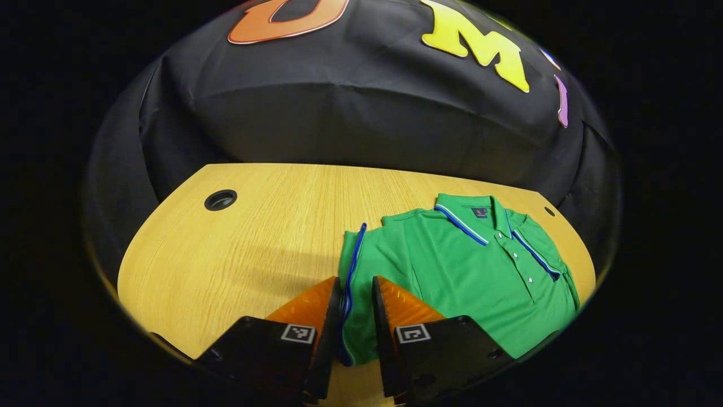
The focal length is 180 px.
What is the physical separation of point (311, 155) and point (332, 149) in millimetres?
48

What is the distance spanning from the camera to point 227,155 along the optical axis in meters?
0.316

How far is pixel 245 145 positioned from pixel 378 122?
0.288 metres

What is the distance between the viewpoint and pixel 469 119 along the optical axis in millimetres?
312

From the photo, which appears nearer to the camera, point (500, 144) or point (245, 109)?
point (245, 109)

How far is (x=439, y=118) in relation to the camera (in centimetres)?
31.4

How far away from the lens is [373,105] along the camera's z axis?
0.292 meters

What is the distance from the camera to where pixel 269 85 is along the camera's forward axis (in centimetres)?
23.2

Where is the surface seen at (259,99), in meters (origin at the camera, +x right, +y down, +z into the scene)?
(-0.197, -0.241, 0.247)

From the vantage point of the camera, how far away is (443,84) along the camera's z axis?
0.840 ft

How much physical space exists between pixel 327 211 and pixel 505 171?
0.541 metres

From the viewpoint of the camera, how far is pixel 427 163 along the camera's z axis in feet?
1.283

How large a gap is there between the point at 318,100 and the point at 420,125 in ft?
0.693

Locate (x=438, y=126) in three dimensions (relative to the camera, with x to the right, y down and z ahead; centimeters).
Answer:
(16.6, -20.0, 32.7)

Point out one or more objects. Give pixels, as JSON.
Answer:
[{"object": "sleeve", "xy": [355, 293]}]

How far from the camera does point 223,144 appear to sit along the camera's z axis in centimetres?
29.6
